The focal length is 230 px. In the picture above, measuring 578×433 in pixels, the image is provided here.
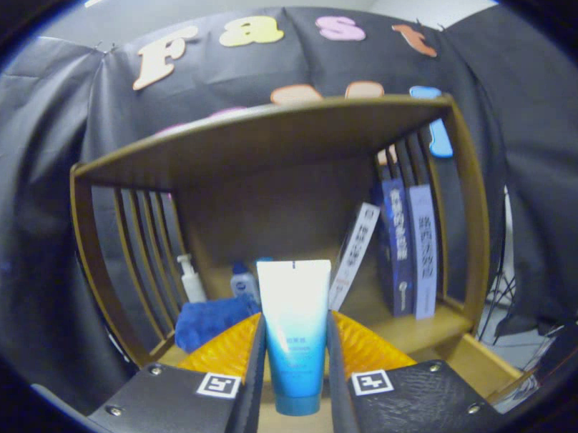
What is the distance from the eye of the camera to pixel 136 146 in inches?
9.25

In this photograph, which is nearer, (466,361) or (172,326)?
(466,361)

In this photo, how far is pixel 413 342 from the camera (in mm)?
266

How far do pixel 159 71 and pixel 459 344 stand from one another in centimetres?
114.2

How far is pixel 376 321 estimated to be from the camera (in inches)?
14.10

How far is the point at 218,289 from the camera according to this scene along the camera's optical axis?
1.918 ft

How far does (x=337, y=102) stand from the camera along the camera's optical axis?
0.24 metres

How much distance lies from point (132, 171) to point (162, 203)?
23.6 centimetres

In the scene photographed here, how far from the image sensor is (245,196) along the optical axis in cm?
58.4

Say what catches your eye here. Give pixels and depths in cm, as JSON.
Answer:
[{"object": "top board", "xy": [278, 131], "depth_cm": 30.6}, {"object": "small blue-capped bottle", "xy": [243, 282], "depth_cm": 52.6}, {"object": "folded blue cloth", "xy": [211, 320], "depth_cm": 36.7}, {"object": "white pump bottle", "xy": [191, 279], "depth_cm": 49.2}]

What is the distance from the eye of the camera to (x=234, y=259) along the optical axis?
584mm

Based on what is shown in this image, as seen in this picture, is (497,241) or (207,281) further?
(497,241)

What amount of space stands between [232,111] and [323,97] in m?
0.26

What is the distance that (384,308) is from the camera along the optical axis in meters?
0.40

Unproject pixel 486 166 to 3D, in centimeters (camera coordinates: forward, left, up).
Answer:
(65.0, -76.0, 23.5)

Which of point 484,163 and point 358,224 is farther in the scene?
point 484,163

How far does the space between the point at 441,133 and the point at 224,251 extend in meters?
0.81

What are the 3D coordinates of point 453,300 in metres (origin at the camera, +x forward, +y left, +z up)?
(0.317, -0.293, -0.170)
